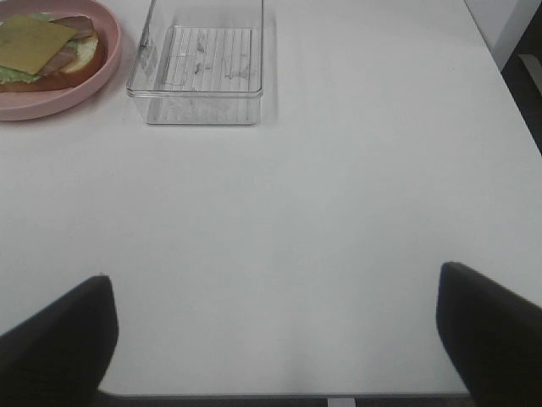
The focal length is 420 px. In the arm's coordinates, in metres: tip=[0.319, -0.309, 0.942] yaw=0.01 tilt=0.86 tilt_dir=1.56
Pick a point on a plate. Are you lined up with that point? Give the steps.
Plate: at (23, 105)
Going straight down, the gripper lands at: (259, 373)
Gap right in the picture ≈ -0.235 m
Gap up in the picture ≈ 0.247 m
Picture right, in the arm's axes = (cos(yaw), sin(yaw)) = (cos(0.01), sin(0.01)) = (1.000, 0.010)
Picture up, in the arm's axes = (-sin(yaw), cos(yaw)) = (-0.010, 1.000)
Move = gap right × picture right + gap up × picture up = -0.235 × (1.000, 0.010) + 0.247 × (-0.010, 1.000) = (-0.237, 0.245) m
New position = tip + move = (0.319, -0.309) + (-0.237, 0.245) = (0.082, -0.064) m
Length of the move = √((-0.237)² + 0.245²) = 0.341 m
Lined up (within 0.02 m)? 0.341 ≥ 0.02, so no
